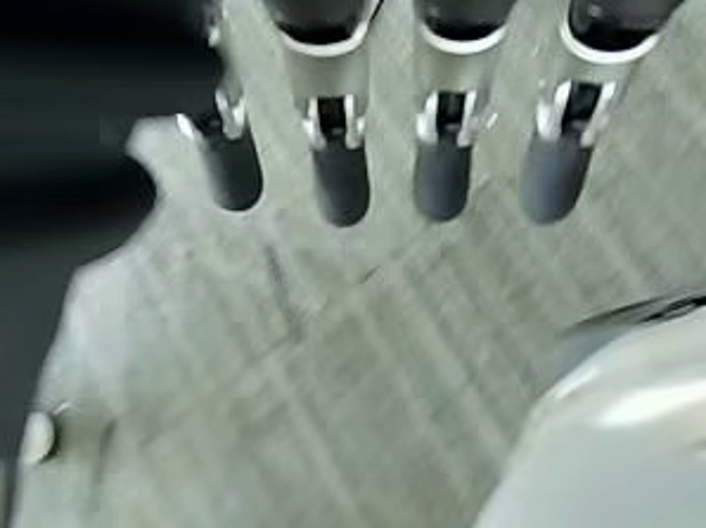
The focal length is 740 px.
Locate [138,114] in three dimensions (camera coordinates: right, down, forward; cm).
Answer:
(-1.7, -1.2, 6.0)

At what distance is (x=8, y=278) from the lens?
0.058 metres

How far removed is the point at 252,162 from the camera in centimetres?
17.2

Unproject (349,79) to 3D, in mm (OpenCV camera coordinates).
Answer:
(-1, -36, 150)

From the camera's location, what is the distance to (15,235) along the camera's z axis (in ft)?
0.186

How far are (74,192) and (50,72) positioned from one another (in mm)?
10

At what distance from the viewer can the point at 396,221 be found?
1.963 feet

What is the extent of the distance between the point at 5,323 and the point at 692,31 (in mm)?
513

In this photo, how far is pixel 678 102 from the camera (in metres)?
0.485

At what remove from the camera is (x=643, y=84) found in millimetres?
499

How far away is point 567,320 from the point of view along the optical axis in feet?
1.673

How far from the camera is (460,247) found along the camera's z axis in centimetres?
56.4

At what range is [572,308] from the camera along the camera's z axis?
1.671 feet

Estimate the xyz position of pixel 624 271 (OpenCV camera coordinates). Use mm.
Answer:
(179, 5, 492)
